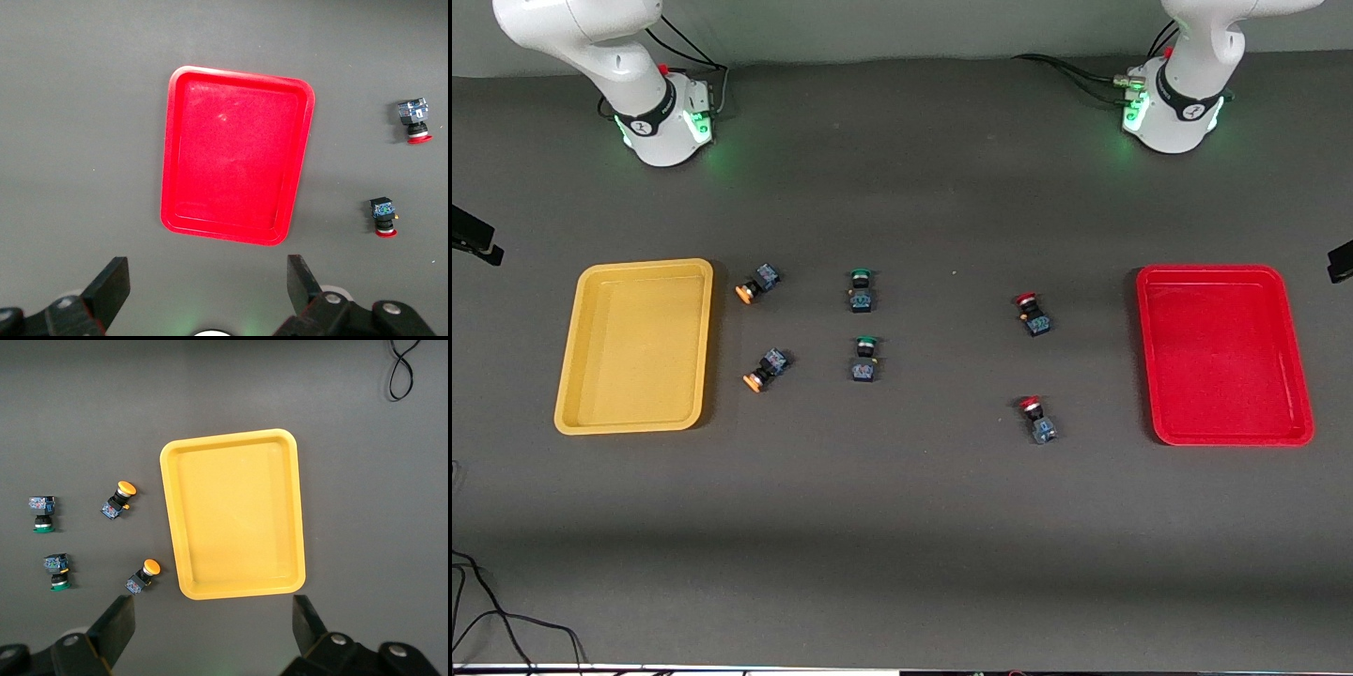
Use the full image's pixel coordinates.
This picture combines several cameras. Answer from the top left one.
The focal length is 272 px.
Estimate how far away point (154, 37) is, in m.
0.50
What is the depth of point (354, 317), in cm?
10.1
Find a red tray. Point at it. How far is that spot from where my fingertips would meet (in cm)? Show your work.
Where the fingertips would meet: pixel (208, 273), depth ≈ 16.4 cm
Red tray: pixel (238, 155), depth ≈ 54.6 cm
Ahead = object depth - fingertip depth = 54.6 - 16.4 = 38.2 cm
Right of the fingertips ≈ 3.5 cm
Down from the fingertips ≈ -9.4 cm
Straight-line distance = √(ahead² + right² + down²) = √(38.2² + 3.5² + (-9.4)²) = 39.5 cm
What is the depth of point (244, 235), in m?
0.57
